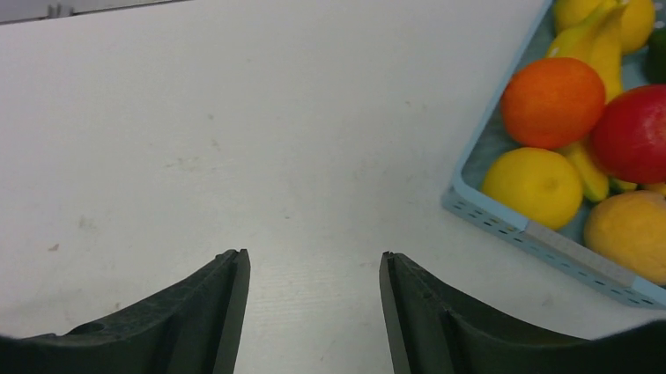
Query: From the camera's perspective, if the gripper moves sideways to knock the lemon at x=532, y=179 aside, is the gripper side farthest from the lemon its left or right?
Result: left
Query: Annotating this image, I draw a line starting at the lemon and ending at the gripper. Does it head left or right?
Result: left
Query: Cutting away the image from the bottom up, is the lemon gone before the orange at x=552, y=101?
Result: yes
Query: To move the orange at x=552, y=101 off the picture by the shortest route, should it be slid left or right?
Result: right
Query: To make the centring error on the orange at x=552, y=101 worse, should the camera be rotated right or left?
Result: left
